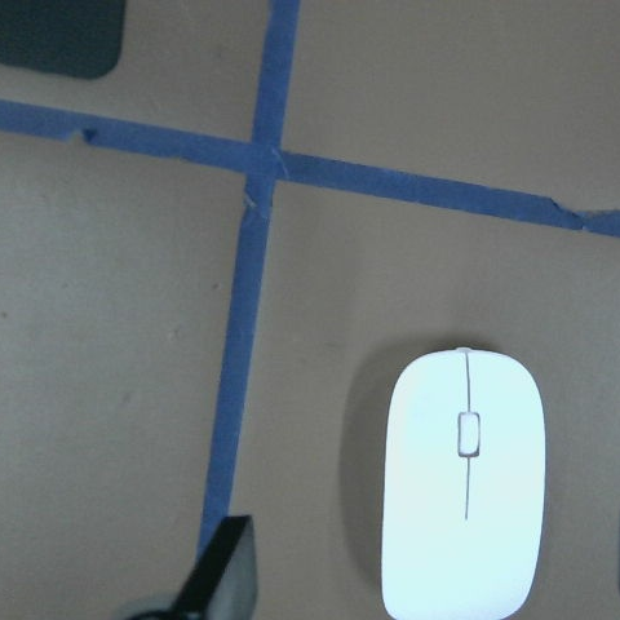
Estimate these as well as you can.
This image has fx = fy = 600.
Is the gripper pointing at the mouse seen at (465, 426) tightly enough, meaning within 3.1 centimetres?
Yes

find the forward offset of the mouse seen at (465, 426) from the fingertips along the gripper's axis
51 millimetres

